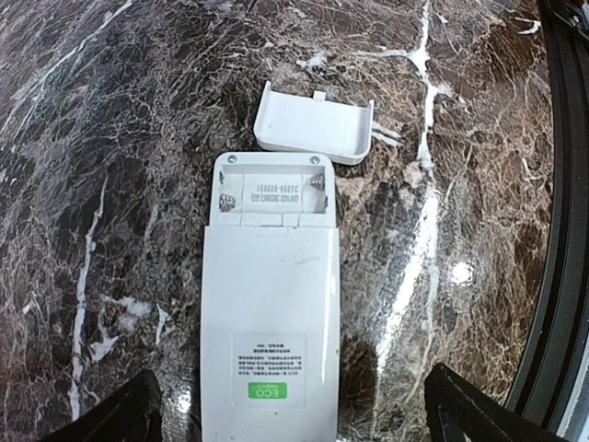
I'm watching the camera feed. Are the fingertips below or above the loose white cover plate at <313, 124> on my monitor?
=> below
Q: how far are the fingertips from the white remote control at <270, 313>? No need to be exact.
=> 3 cm
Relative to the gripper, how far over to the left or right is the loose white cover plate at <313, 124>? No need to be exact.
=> 1 cm right
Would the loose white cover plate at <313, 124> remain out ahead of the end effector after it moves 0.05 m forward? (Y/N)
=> Y
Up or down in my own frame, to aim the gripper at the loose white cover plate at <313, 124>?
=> up
